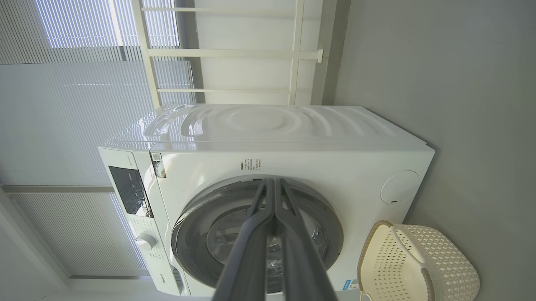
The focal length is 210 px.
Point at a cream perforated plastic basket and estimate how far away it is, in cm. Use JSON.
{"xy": [403, 274], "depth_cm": 58.7}
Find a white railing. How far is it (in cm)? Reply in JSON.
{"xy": [295, 54], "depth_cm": 104.1}
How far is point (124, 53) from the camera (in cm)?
109.2
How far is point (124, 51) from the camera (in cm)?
108.9
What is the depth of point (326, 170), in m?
0.48
